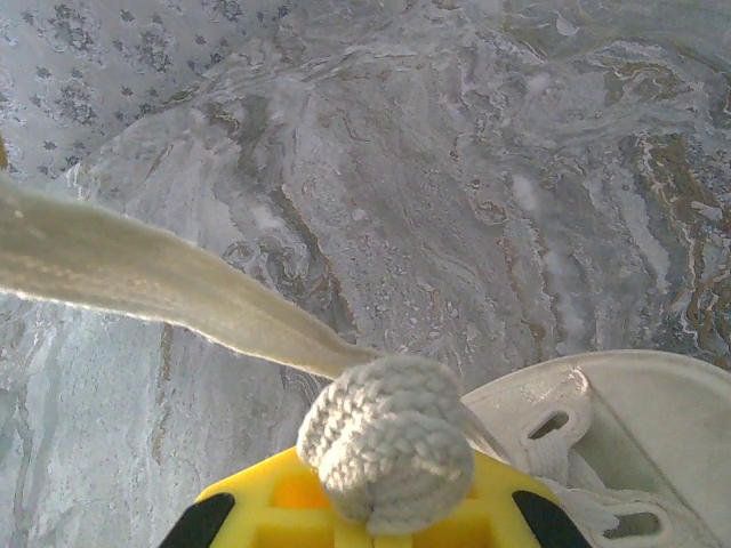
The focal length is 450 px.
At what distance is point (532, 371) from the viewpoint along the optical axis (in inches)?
7.31

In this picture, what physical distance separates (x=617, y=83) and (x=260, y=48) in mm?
400

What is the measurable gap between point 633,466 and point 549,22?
367 mm

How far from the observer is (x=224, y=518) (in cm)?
5.8

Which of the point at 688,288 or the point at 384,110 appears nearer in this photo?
the point at 688,288

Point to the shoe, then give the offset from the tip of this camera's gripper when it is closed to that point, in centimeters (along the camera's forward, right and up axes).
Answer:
(663, 417), offset (5.8, 10.0, -1.4)

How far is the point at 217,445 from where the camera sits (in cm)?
26.0

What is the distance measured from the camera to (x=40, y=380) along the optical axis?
0.340m

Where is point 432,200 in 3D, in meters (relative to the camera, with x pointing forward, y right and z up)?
(0.310, 0.045, 0.052)

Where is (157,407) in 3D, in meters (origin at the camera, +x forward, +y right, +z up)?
(0.290, -0.138, -0.087)

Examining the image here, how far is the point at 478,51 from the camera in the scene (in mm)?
386

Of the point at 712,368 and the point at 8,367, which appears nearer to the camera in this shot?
the point at 712,368

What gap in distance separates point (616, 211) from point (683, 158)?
0.055 metres

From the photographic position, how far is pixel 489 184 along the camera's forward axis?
11.84 inches

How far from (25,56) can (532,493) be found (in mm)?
651

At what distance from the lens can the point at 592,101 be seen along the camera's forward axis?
1.021 ft

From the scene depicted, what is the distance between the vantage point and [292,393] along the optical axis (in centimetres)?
26.3

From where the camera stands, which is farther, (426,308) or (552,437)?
(426,308)
